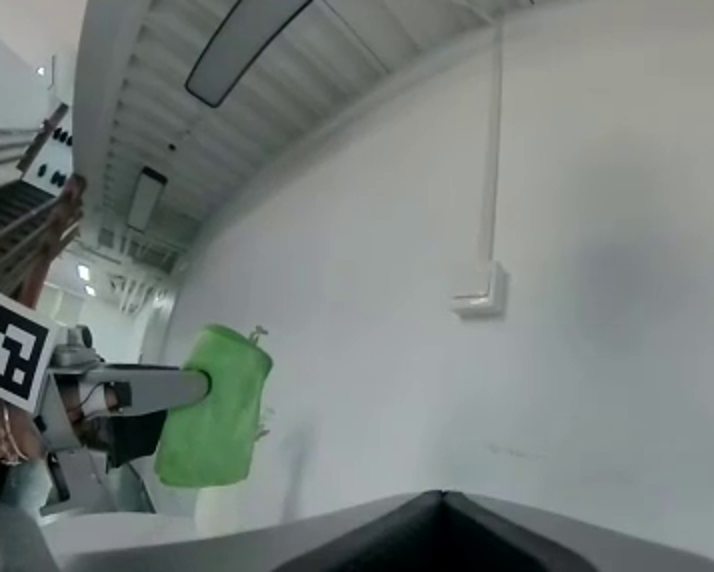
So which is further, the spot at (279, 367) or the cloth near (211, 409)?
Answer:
The spot at (279, 367).
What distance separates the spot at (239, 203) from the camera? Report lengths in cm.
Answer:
226.9 centimeters.
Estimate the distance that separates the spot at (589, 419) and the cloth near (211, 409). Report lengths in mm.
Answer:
449 millimeters.
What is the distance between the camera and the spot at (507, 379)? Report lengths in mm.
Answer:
412 millimeters.
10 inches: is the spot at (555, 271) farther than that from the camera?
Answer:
Yes.
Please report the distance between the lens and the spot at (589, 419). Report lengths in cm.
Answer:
29.7 centimeters.
